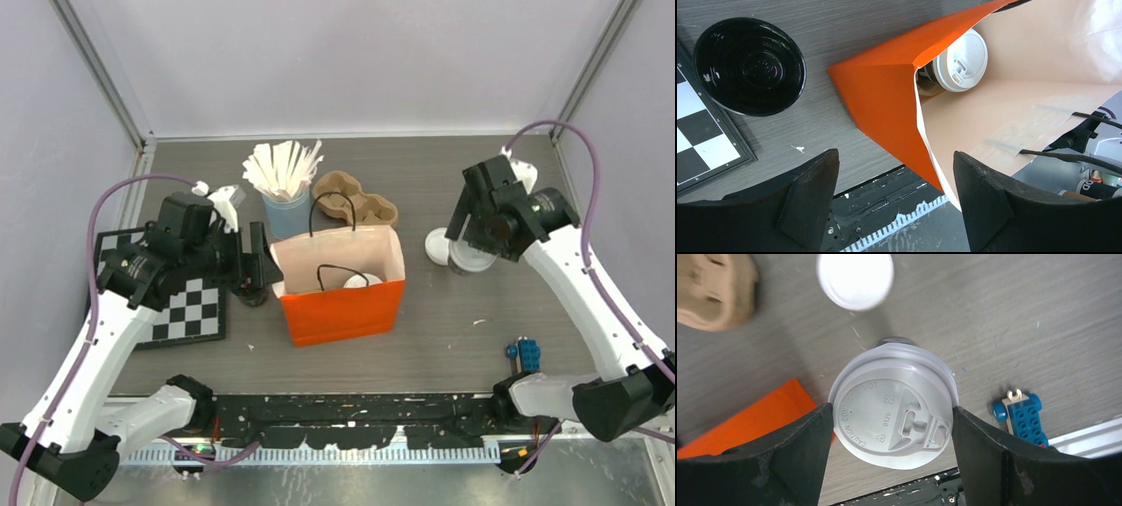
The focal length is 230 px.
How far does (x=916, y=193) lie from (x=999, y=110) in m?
0.253

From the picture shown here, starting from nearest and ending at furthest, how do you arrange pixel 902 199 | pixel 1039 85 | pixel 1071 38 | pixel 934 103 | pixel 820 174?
pixel 820 174 → pixel 1071 38 → pixel 1039 85 → pixel 934 103 → pixel 902 199

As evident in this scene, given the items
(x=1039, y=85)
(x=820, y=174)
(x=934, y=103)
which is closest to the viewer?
(x=820, y=174)

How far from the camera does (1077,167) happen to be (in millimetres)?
736

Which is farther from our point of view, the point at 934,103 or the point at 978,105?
the point at 934,103

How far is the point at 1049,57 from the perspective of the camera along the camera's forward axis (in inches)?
11.32

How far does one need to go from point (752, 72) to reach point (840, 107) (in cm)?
12.8

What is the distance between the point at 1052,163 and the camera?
66.7 centimetres

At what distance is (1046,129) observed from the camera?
0.759ft

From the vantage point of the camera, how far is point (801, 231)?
92 millimetres

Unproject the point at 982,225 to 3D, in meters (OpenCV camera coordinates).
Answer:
(0.036, 0.043, 0.098)

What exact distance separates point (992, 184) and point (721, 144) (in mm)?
331

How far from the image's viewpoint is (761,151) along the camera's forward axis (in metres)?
0.328

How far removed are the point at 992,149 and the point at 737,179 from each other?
1.121ft

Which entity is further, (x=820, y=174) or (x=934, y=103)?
(x=934, y=103)

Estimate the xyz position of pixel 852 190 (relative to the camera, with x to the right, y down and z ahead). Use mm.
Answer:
(-85, 116, 405)

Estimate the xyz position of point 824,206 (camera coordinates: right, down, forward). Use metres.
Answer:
(-0.040, 0.043, 0.120)

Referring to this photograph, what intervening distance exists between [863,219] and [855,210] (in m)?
0.027

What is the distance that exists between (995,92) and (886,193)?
10.40 inches

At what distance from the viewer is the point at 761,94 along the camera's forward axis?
282mm

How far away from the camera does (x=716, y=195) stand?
31.3 centimetres

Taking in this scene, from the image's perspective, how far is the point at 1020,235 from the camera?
69 mm

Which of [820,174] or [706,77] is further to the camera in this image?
[706,77]
